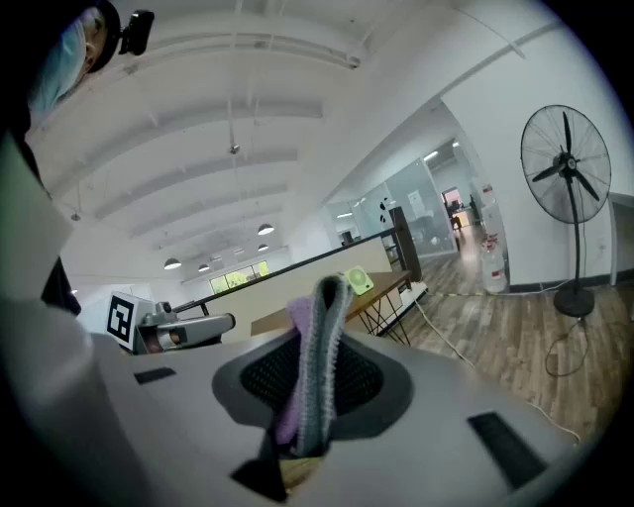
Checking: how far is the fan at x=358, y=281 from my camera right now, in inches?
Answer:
33.5
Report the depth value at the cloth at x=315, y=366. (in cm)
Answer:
7.6
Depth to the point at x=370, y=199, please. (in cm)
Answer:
446.2
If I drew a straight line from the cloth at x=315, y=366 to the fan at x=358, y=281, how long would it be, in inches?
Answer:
32.0
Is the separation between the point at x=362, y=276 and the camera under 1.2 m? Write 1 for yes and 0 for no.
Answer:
1
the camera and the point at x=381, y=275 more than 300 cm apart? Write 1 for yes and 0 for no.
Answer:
0
